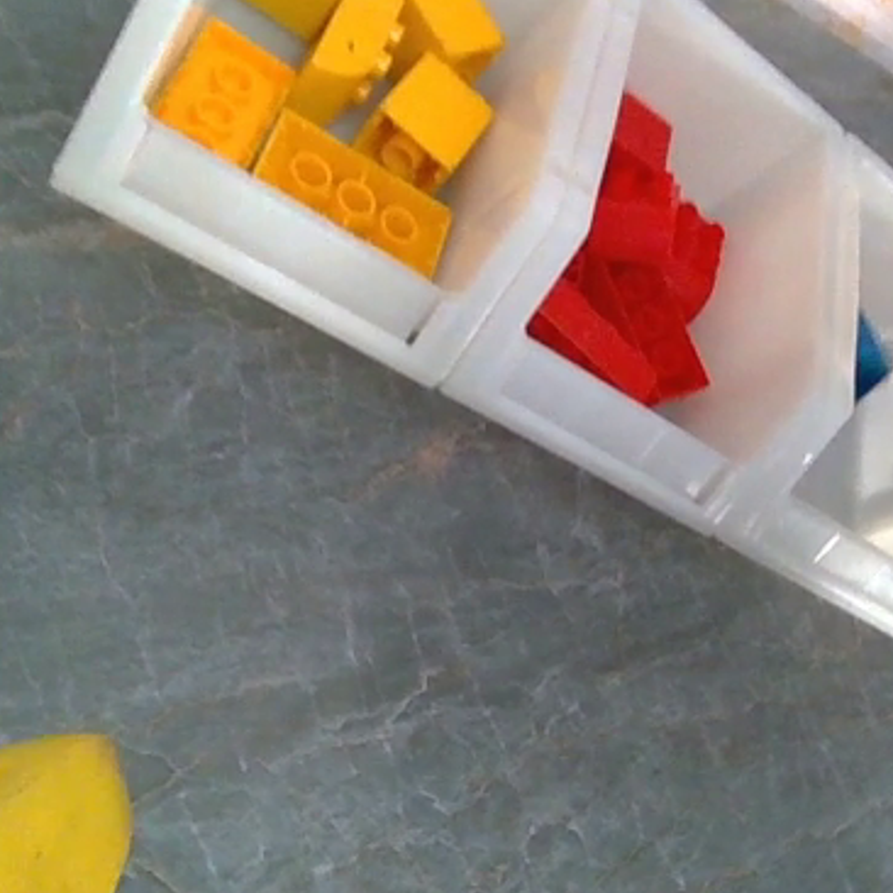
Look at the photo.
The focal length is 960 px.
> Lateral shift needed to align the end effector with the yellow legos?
left by 84 millimeters
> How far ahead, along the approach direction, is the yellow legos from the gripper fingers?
260 millimeters
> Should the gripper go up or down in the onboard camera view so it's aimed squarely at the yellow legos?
up
